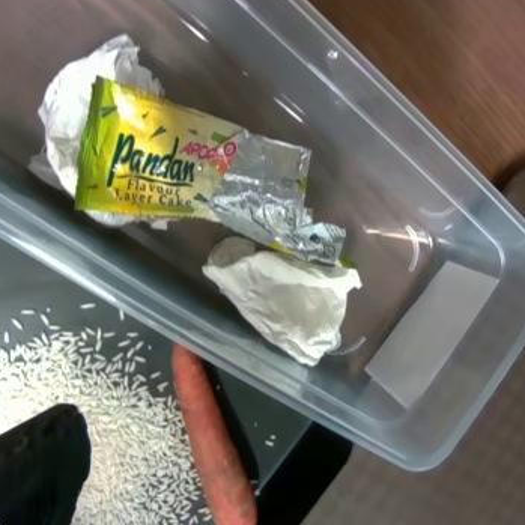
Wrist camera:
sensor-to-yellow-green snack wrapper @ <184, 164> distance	0.234 metres
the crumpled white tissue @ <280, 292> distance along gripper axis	0.156 metres
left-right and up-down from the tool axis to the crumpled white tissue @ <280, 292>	0.017 metres left, 0.061 metres down
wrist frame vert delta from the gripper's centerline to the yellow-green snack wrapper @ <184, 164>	0.008 metres up
